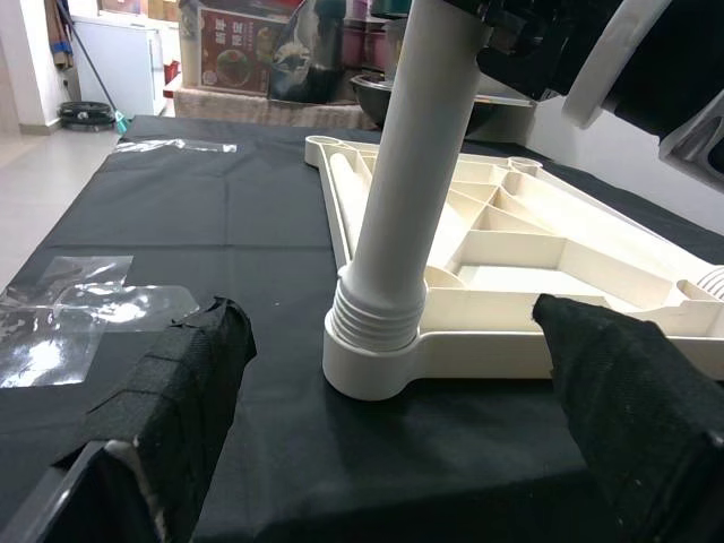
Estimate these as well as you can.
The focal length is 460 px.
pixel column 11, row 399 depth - 24 centimeters.
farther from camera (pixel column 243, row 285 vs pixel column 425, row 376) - Pixel column 243, row 285.
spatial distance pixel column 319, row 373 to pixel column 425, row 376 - 7 centimeters.
